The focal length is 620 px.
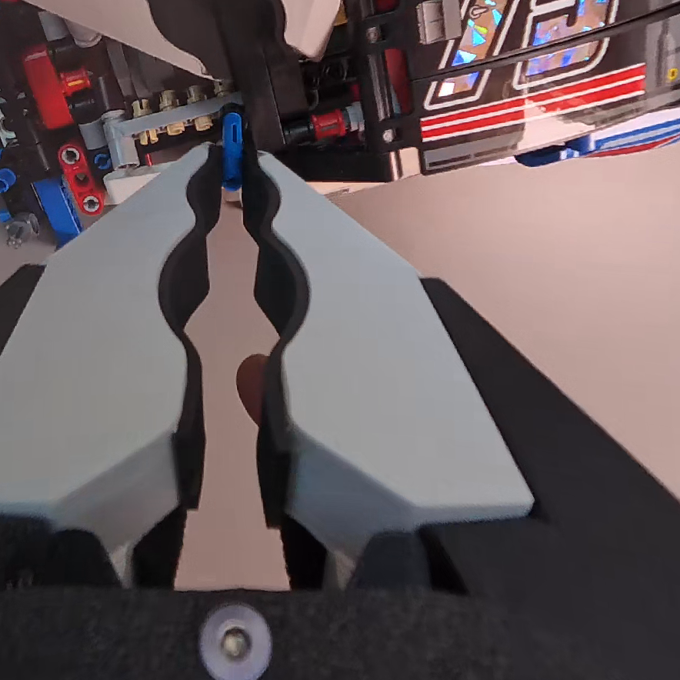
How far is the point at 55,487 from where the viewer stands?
65 mm

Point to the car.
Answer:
[540, 15]

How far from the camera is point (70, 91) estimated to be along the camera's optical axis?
6.03 inches

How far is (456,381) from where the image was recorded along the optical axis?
8.3cm

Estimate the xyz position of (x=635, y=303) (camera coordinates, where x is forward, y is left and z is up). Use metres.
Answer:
(0.284, -0.120, 0.020)

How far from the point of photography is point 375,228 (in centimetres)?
23.4

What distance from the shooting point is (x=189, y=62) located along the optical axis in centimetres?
12.7

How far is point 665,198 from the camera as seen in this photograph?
257 mm

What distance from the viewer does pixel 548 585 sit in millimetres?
67

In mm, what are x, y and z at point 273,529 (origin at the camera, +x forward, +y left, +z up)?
(313, 34, -84)

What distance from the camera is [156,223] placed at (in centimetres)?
10.0

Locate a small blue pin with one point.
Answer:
(232,139)
